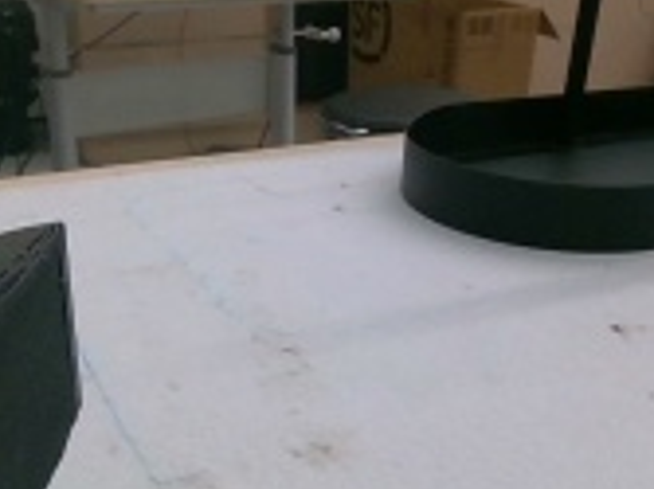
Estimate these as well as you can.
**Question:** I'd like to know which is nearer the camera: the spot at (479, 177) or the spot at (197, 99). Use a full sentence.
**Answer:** Of the spot at (197, 99) and the spot at (479, 177), the one nearer the lens is the spot at (479, 177).

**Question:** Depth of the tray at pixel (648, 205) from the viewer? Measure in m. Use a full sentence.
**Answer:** Looking through the camera, the tray at pixel (648, 205) is about 0.367 m away.

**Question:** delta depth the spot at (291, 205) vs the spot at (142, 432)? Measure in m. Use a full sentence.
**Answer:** From the camera, the spot at (291, 205) is more distant than the spot at (142, 432) by 0.198 m.

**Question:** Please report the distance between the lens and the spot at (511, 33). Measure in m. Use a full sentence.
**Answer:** From the look of it, the spot at (511, 33) is 2.261 m from the camera.

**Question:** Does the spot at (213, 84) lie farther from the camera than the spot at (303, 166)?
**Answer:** Yes.

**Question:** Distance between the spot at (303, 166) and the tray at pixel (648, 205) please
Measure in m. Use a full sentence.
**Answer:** A straight line from the spot at (303, 166) to the tray at pixel (648, 205) would be 0.209 m long.

